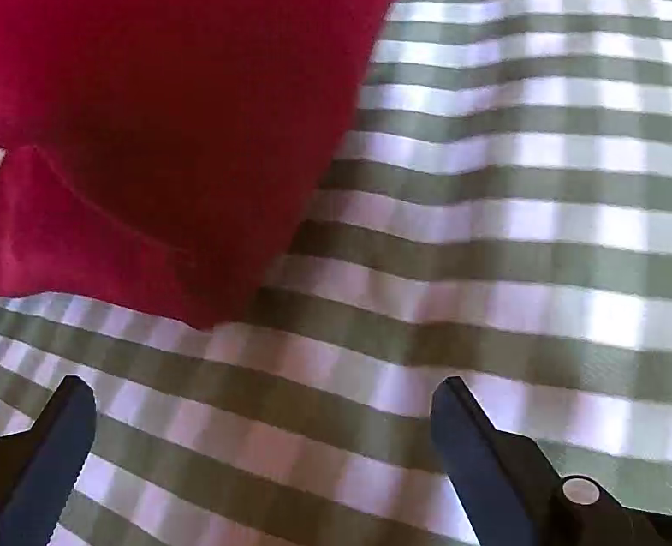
1. What distance separates the green-and-white checked cover @ 648,191 from the camera?
around 13.6cm
2. What's the distance from my viewpoint to the surface at 590,66?
around 16.8cm
3. What is the depth value of the surface at 638,454?
around 10.4cm
4. Please determine whether the surface at 518,52 is closer to the camera than the surface at 588,481. Answer yes or no.
no
5. Please determine how far apart the surface at 518,52 and the green-and-white checked cover @ 648,191 are.
around 7.9cm
6. Give me the depth of the surface at 414,394.
around 13.5cm
7. What distance is the surface at 547,509 from the camera at?
around 7.4cm
8. Please compute the straight-line distance between the surface at 547,509 and the surface at 590,66.
around 15.7cm
